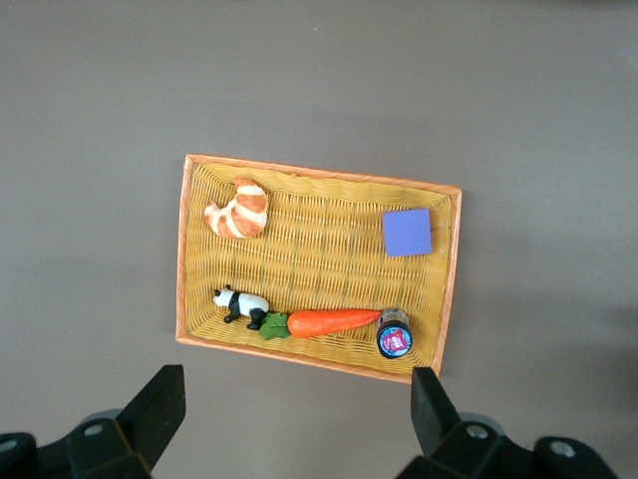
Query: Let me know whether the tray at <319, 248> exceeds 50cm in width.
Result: No.
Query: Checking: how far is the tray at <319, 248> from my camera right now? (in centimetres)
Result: About 60.5cm from the camera.
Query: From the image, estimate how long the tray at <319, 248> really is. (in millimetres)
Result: About 398mm, I think.
